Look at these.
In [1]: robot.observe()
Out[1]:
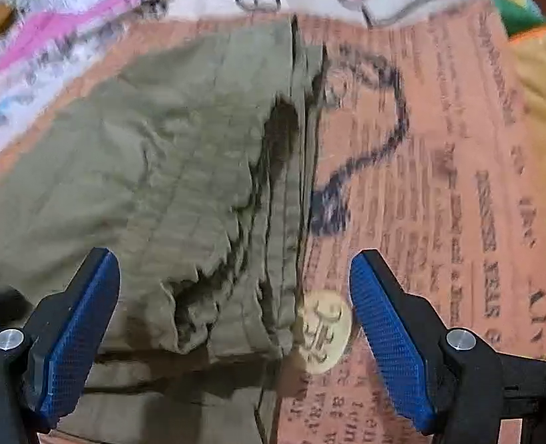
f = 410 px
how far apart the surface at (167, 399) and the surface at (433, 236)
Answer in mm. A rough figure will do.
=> 167
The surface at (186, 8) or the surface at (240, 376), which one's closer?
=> surface at (240, 376)
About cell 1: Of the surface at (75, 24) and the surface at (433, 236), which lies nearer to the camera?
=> surface at (433, 236)
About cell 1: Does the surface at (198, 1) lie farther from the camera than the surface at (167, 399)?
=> Yes
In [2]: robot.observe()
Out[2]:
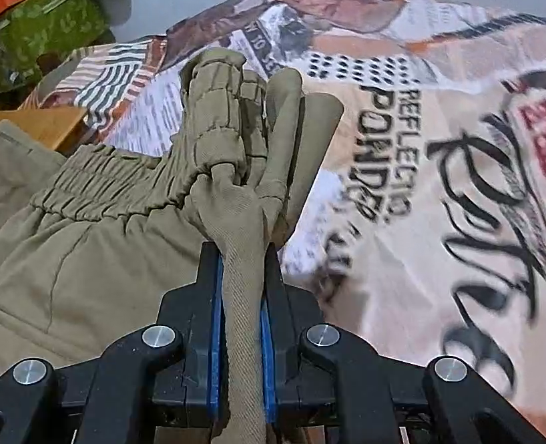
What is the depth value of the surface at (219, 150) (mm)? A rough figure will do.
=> 137
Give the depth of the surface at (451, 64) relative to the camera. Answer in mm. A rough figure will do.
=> 421
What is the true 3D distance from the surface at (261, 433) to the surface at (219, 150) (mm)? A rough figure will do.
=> 90
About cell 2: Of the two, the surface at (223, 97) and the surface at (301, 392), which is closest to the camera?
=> surface at (301, 392)
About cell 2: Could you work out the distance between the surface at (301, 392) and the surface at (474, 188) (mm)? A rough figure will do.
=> 322
